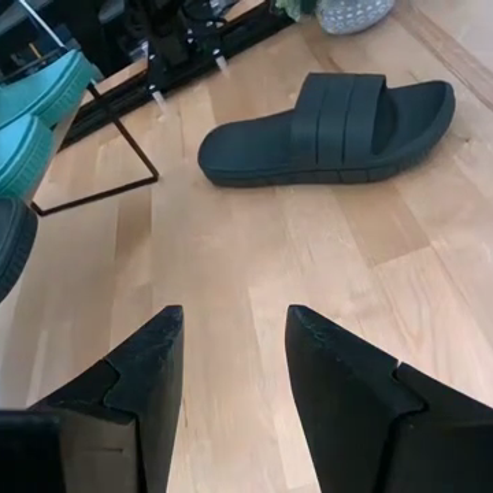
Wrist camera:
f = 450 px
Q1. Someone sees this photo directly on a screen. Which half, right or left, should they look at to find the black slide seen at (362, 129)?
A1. Right

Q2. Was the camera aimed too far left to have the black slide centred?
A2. Yes

